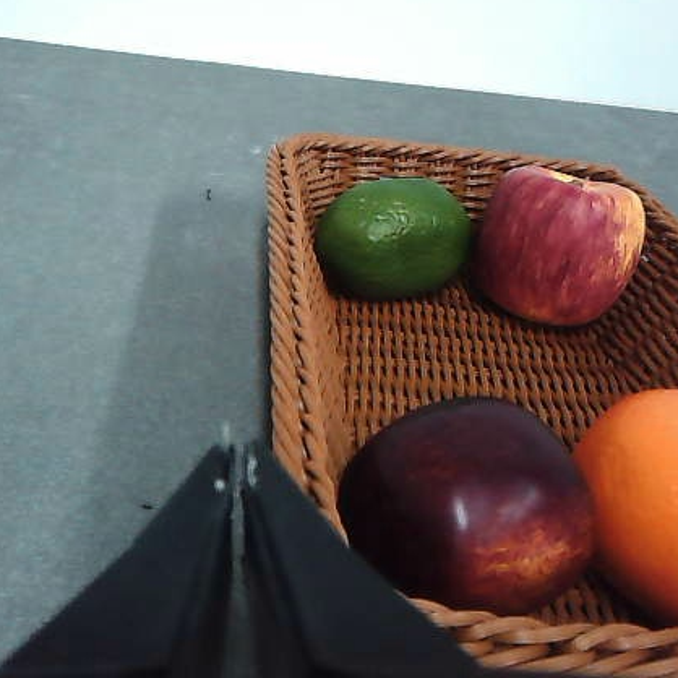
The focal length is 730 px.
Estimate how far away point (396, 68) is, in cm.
71.2
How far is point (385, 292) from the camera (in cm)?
34.7
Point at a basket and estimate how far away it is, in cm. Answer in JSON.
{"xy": [292, 354], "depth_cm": 23.6}
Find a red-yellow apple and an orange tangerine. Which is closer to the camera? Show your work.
Red-yellow apple: at (558, 244), depth ≈ 32.3 cm
Orange tangerine: at (670, 500), depth ≈ 20.4 cm
Compare the depths: 20.4 < 32.3
Closer to the camera: orange tangerine
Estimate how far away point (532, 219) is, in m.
0.329
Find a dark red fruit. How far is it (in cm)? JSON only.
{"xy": [464, 503], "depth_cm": 19.1}
